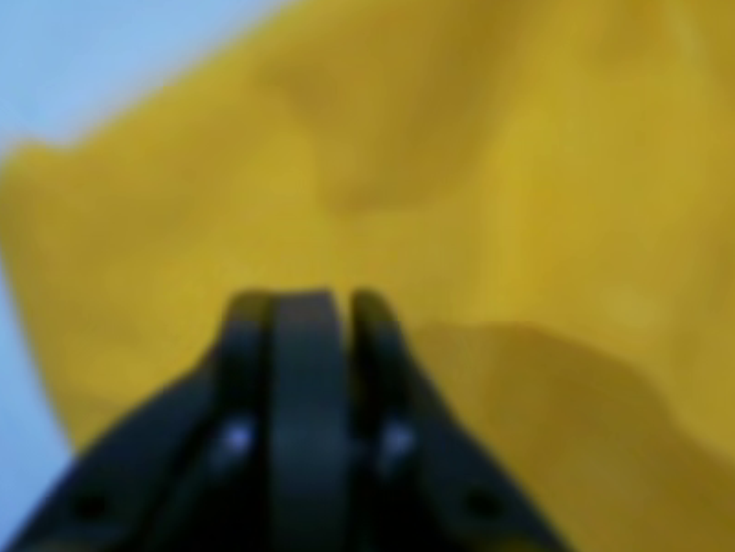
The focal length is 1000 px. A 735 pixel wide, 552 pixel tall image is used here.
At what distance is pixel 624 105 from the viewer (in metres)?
0.16

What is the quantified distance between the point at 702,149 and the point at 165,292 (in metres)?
0.09

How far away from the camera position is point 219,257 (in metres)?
0.17

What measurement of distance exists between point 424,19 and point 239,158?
0.04 meters

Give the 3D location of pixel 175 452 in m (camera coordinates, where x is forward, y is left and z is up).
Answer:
(0.092, 0.018, -0.017)

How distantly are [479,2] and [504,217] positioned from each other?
0.03 meters

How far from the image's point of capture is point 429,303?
6.53 inches

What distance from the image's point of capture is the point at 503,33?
165 mm

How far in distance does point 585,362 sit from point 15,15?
0.12 meters

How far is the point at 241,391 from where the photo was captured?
10.2cm

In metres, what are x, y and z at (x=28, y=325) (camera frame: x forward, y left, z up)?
(0.180, 0.062, -0.009)

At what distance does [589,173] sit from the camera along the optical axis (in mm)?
164

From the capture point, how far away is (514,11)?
164 millimetres

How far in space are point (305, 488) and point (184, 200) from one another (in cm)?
9.2

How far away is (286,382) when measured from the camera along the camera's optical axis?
3.95 inches

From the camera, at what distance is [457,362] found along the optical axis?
0.538ft

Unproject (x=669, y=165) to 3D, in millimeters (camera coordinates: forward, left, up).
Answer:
(162, -47, 16)
